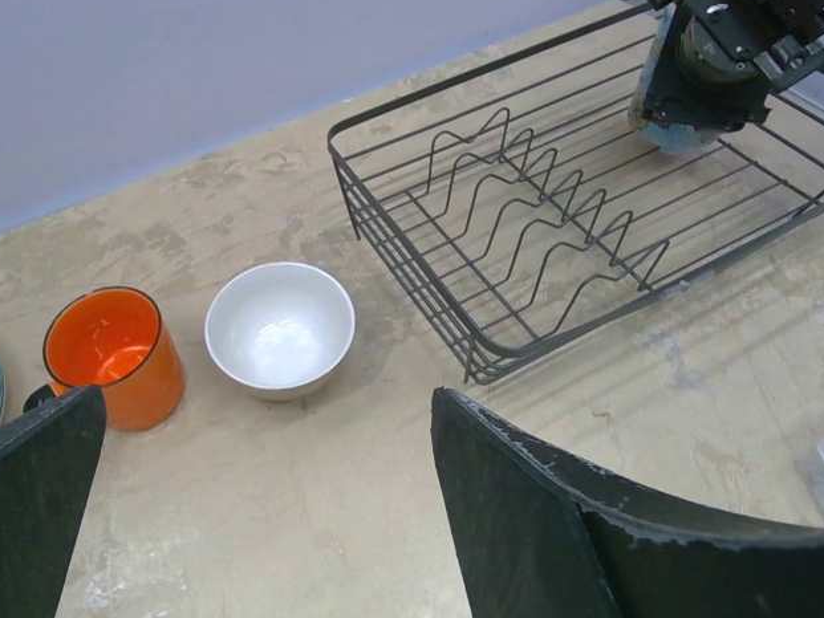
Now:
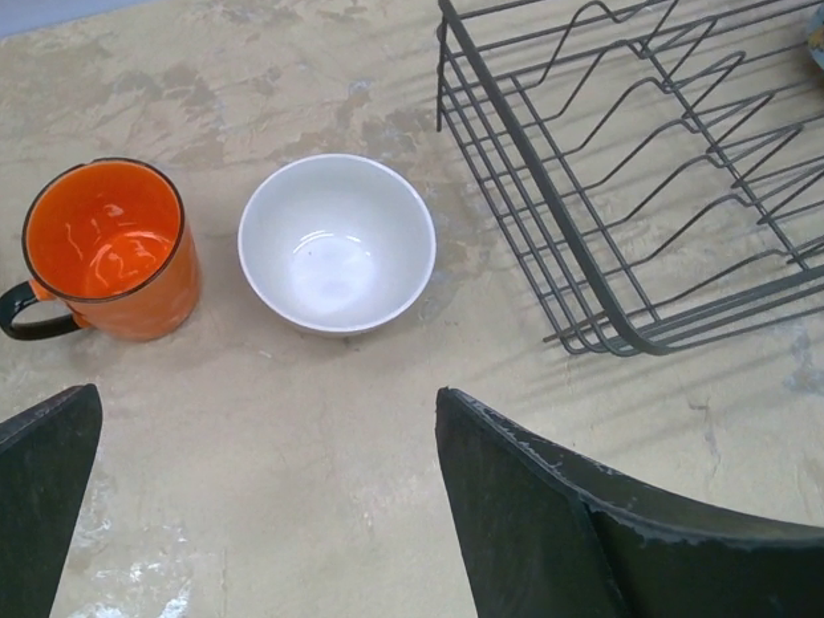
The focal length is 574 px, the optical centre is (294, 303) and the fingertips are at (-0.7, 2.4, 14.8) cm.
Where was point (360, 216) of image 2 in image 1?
[299, 307]
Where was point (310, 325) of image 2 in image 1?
[268, 387]
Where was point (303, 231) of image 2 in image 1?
[258, 325]
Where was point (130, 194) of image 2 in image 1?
[122, 313]
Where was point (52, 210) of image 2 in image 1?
[64, 331]
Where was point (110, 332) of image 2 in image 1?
[114, 423]
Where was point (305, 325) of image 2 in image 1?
[264, 388]
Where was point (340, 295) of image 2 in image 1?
[293, 367]
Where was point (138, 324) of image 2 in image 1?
[133, 409]
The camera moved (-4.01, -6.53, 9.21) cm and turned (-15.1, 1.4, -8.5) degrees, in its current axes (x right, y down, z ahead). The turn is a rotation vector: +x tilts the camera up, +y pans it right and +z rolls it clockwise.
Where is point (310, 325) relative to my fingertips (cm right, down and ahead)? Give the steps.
Match in image 1: (268, 387)
Lens distortion: small
Corrected for the turn = (268, 387) rotated by (15.1, -1.4, 8.5) degrees = (253, 230)
Disparity in y = 230 - 325 = -95 px
Pixels from centre = 230 - 303 = -73 px
Depth = (focal length * move down - pixels from centre * move ahead) / disparity = (574 * (-6.53) - (-73) * 9.21) / (-95) = (-3748.22 - (-672.33)) / (-95) = -3075.89 / (-95) = 32.4 cm
Right of the camera = (x - centre x) * depth / focal length = (310 - 294) * 32.4 / 574 = 0.9 cm
Down from the camera = (y - centre y) * depth / focal length = (325 - 303) * 32.4 / 574 = 1.2 cm
Offset = (right, down, depth) - fingertips = (0.9, 1.2, 32.4) - (-0.7, 2.4, 14.8) = (1.6, -1.2, 17.6) cm
Would the fingertips close on that exact spot? no
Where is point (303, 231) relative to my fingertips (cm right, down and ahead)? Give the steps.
Match in image 1: (258, 325)
Lens distortion: small
Corrected for the turn = (258, 325) rotated by (15.1, -1.4, 8.5) degrees = (251, 165)
Disparity in y = 165 - 231 = -66 px
Pixels from centre = 165 - 303 = -138 px
Depth = (focal length * move down - pixels from centre * move ahead) / disparity = (574 * (-6.53) - (-138) * 9.21) / (-66) = (-3748.22 - (-1270.98)) / (-66) = -2477.24 / (-66) = 37.5 cm
Right of the camera = (x - centre x) * depth / focal length = (303 - 294) * 37.5 / 574 = 0.6 cm
Down from the camera = (y - centre y) * depth / focal length = (231 - 303) * 37.5 / 574 = -4.7 cm
Offset = (right, down, depth) - fingertips = (0.6, -4.7, 37.5) - (-0.7, 2.4, 14.8) = (1.3, -7.1, 22.7) cm
Would the fingertips close on that exact spot? no
